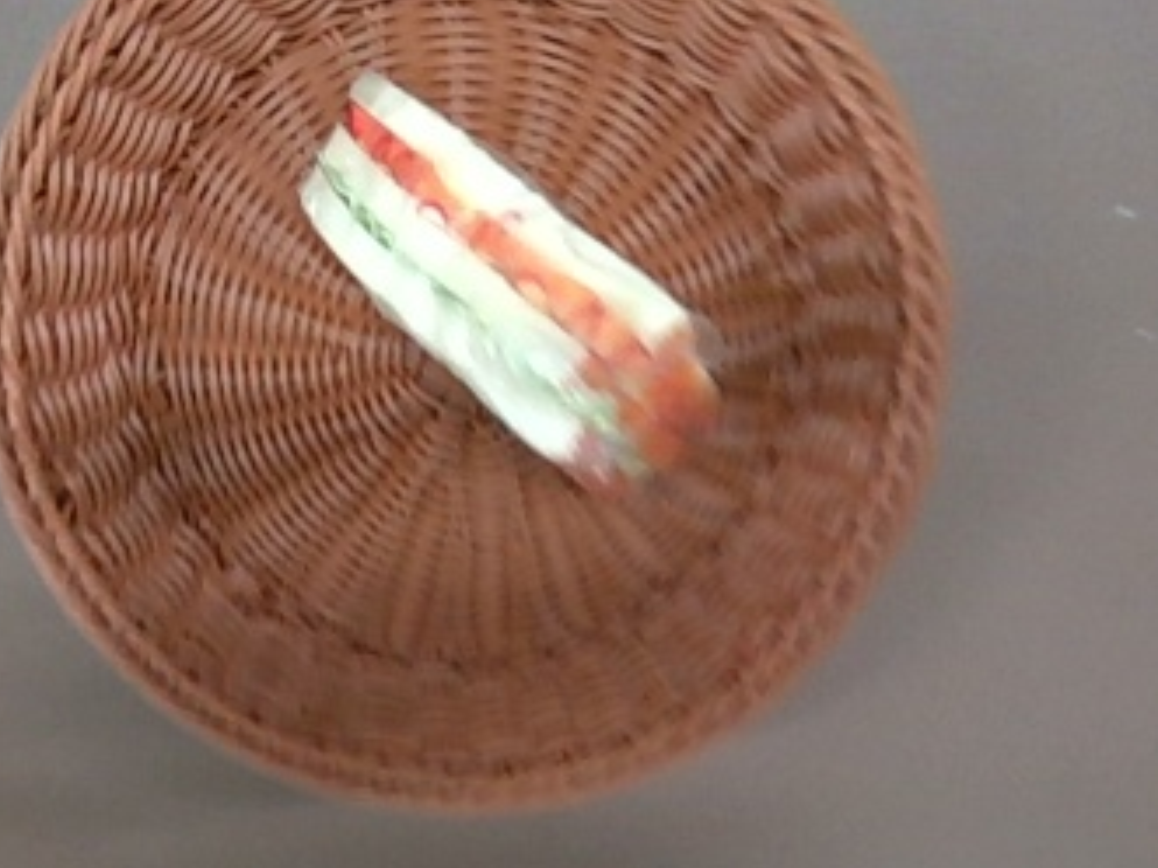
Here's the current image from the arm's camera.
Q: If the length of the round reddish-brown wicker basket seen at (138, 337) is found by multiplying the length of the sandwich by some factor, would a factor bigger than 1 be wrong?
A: no
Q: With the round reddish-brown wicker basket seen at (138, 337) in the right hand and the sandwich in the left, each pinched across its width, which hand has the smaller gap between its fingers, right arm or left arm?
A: left arm
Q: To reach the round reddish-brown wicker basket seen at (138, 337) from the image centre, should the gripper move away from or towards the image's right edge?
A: away from
